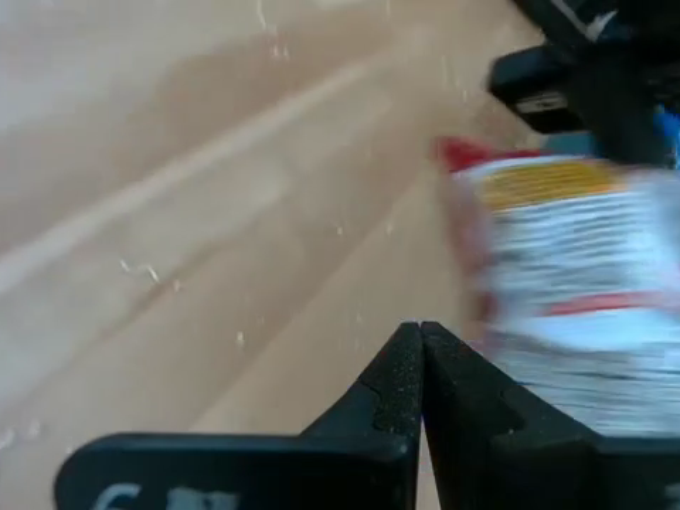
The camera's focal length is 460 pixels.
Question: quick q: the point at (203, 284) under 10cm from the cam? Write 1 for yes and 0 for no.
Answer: 0

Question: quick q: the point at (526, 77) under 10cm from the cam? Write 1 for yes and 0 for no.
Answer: 0

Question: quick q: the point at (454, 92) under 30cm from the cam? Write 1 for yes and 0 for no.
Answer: 0

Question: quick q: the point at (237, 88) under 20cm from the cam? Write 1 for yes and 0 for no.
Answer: 0

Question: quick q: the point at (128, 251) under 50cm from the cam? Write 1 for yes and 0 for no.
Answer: 1

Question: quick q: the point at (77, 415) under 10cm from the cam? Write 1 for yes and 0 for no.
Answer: 0

